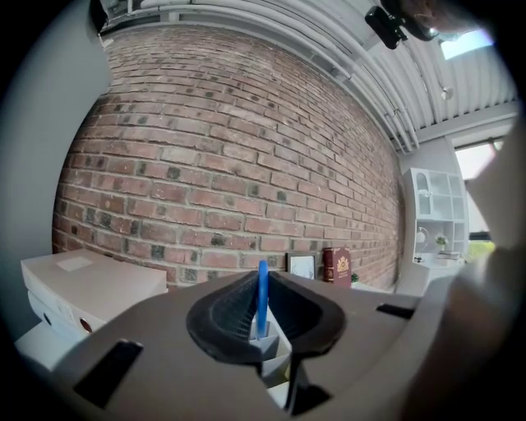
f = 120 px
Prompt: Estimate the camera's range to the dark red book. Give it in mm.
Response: 472mm

